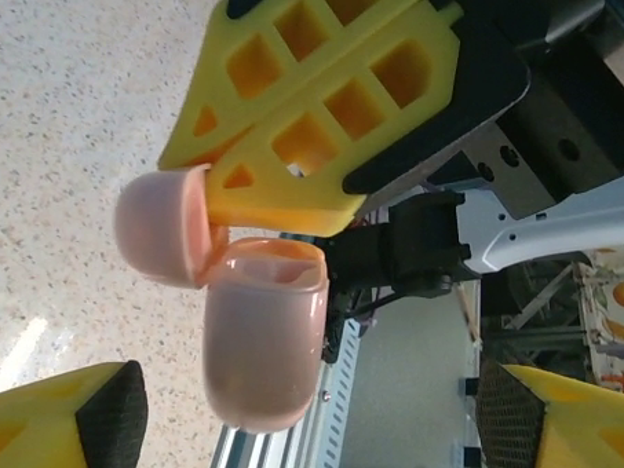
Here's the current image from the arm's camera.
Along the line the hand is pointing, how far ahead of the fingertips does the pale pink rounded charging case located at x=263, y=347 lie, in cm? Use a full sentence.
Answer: The pale pink rounded charging case located at x=263, y=347 lies ahead of the gripper tips, along the gripper axis, by 0.5 centimetres.
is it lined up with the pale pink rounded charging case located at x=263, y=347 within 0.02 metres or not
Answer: yes
